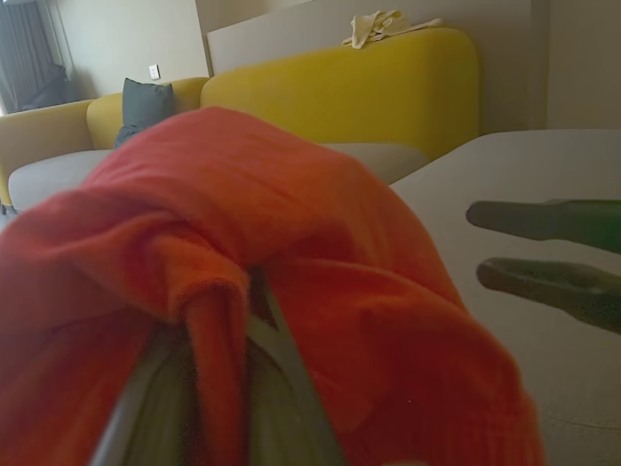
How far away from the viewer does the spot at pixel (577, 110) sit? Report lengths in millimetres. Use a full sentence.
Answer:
From the viewpoint of this photo, the spot at pixel (577, 110) is 1499 millimetres away.
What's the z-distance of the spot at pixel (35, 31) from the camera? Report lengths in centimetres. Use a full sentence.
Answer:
The spot at pixel (35, 31) appears at a camera distance of 283.9 centimetres.
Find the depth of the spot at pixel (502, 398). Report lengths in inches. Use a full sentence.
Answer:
Along the camera's viewing axis, the spot at pixel (502, 398) is 4.8 inches out.
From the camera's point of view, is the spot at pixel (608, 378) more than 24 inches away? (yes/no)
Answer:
No.
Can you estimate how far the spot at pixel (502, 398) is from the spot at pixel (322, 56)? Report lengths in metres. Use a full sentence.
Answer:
The spot at pixel (502, 398) lies at a distance from the spot at pixel (322, 56) of about 1.483 metres.
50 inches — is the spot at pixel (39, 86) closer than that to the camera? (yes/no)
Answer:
No.
